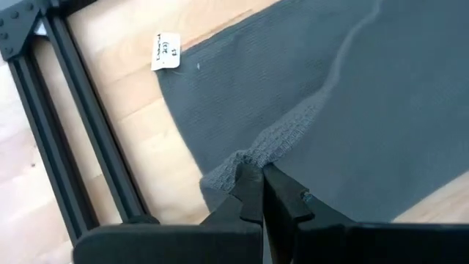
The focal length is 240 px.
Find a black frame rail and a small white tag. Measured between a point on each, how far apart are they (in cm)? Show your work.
Black frame rail: at (54, 147), depth ≈ 25.3 cm
Small white tag: at (166, 50), depth ≈ 28.2 cm
Offset across the image ≈ 16.0 cm
Depth offset = 28.2 - 25.3 = 2.9 cm
Total distance = √(offset across the image² + depth offset²) = √(16.0² + 2.9²) = 16.3 cm
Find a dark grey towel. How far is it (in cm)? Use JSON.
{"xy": [352, 95], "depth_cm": 25.4}
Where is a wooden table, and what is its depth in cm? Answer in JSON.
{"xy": [110, 95], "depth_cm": 27.9}
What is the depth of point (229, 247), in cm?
3.5
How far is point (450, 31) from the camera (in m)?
0.254
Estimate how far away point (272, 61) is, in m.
0.268
